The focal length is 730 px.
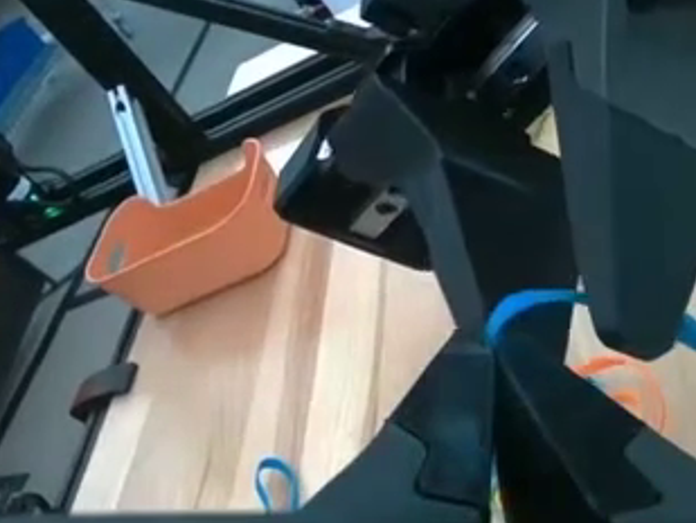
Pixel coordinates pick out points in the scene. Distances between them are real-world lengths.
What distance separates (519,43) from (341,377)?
30.5cm

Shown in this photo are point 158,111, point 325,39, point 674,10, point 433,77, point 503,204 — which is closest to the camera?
point 674,10

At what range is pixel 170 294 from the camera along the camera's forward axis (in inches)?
21.93

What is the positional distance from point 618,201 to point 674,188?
0.038ft

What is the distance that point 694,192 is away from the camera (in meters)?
0.108

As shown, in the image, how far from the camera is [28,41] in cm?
373.1

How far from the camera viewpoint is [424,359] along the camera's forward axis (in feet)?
1.339

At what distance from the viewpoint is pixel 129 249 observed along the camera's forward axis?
58.7cm

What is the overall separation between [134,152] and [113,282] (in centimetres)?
18.3

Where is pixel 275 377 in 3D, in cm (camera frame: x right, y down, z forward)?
(-4.4, 7.2, 47.0)

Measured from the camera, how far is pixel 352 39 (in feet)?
2.089

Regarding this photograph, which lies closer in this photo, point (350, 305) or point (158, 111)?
point (350, 305)

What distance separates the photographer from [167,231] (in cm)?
59.9

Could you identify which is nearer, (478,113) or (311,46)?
(478,113)

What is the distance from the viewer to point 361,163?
169mm

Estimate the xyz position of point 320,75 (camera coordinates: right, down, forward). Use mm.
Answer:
(-25, -178, 702)

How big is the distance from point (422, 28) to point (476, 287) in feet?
0.226

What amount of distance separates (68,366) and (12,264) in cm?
52.2

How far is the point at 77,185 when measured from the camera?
0.836 m

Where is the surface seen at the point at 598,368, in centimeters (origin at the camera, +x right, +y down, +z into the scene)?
(11.9, 5.1, 33.7)

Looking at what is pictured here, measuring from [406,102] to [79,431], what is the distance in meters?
0.473

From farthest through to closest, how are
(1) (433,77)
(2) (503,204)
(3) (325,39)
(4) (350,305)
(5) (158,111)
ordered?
1. (5) (158,111)
2. (3) (325,39)
3. (4) (350,305)
4. (1) (433,77)
5. (2) (503,204)

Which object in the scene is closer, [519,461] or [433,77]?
[519,461]
